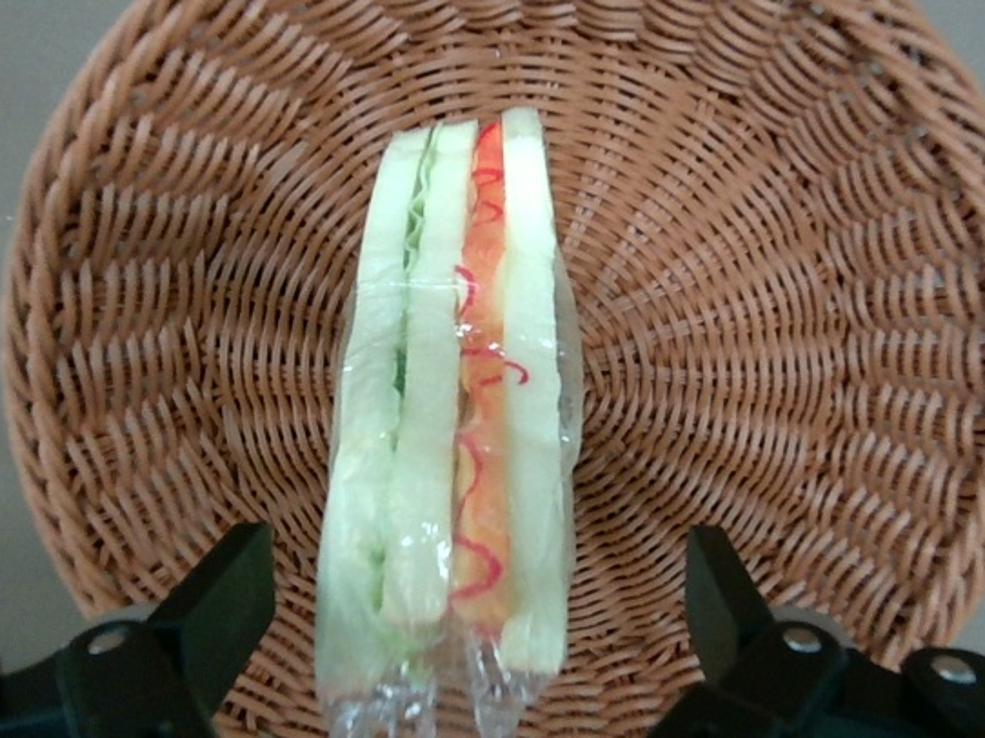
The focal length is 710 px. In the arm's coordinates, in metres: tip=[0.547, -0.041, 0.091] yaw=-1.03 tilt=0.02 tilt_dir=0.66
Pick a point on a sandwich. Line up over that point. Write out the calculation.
Sandwich: at (451, 411)
Where the gripper would land: (485, 536)
Error right in the image: about -0.006 m
Error up in the image: about 0.033 m
Image right, in the arm's axes = (cos(yaw), sin(yaw)) = (cos(-1.03), sin(-1.03)) = (0.515, -0.857)
Image up, in the arm's axes = (-sin(yaw), cos(yaw)) = (0.857, 0.515)
Move = error right * image right + error up * image up = -0.006 * (0.515, -0.857) + 0.033 * (0.857, 0.515) = (0.025, 0.022) m
Goal = tip + move = (0.547, -0.041) + (0.025, 0.022) = (0.572, -0.019) m
Distance to move = sqrt(0.025^2 + 0.022^2) = 0.033 m
Lined up already (within 0.02 m)? 0.033 >= 0.02, so no
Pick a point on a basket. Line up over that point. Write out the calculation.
Basket: at (824, 229)
Where the gripper would land: (485, 536)
Error right in the image: about 0.108 m
Error up in the image: about 0.068 m
Image right, in the arm's axes = (cos(yaw), sin(yaw)) = (cos(-1.03), sin(-1.03)) = (0.515, -0.857)
Image up, in the arm's axes = (-sin(yaw), cos(yaw)) = (0.857, 0.515)
Move = error right * image right + error up * image up = 0.108 * (0.515, -0.857) + 0.068 * (0.857, 0.515) = (0.114, -0.058) m
Goal = tip + move = (0.547, -0.041) + (0.114, -0.058) = (0.661, -0.099) m
Distance to move = sqrt(0.114^2 + (-0.058)^2) = 0.128 m
Lined up already (within 0.02 m)? 0.128 >= 0.02, so no
